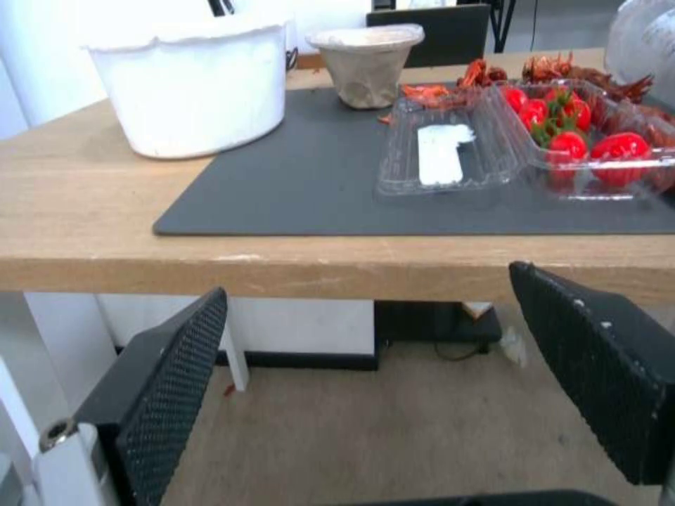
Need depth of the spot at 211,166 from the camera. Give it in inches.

13.5 in

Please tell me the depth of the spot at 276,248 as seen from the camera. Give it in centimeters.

22.9 cm

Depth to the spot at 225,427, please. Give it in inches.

39.5 in

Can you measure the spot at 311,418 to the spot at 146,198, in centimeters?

81.3 cm

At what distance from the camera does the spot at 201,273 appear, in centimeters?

22.8 cm

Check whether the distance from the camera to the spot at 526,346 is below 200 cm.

yes

